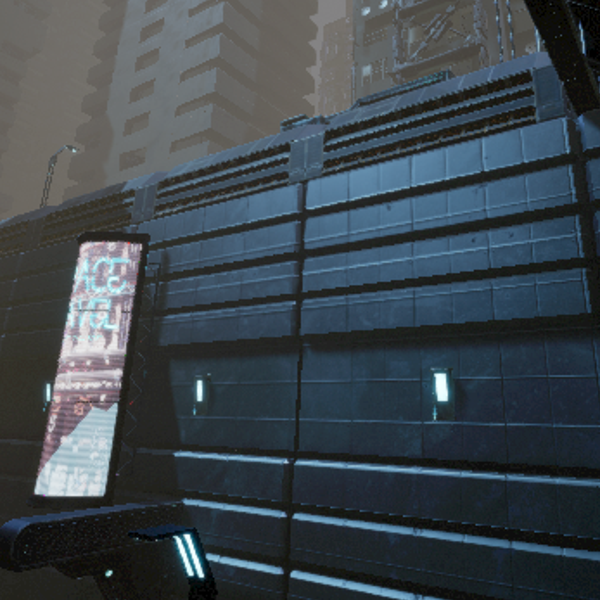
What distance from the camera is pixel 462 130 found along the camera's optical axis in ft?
35.7

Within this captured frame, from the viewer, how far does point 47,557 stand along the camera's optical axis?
1061 cm

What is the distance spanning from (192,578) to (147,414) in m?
8.79

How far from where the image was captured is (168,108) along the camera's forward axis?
4134 cm

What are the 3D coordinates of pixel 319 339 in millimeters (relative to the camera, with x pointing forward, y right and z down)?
(11883, 431, 778)

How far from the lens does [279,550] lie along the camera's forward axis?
11325 millimetres

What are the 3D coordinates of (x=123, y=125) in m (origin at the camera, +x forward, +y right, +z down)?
(44.54, -14.23, -14.29)

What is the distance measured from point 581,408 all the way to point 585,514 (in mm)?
1469

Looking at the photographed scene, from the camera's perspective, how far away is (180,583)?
41.5 feet

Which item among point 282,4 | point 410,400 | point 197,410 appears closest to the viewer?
point 410,400

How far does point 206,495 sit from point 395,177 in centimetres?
788

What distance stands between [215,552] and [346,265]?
6542 millimetres

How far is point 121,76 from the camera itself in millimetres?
46378

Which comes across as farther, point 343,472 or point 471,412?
point 343,472

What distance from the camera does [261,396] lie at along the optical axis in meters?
12.5

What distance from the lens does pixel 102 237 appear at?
15082mm

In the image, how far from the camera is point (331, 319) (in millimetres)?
11530

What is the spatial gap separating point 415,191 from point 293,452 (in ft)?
19.5

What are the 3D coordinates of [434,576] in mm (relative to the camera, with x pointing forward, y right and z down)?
(9434, 2197, 4352)

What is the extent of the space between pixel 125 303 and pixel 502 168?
1082 cm

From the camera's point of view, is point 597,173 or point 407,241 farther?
point 407,241

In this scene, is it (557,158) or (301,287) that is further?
(301,287)

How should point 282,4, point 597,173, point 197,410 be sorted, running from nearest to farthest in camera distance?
1. point 597,173
2. point 197,410
3. point 282,4
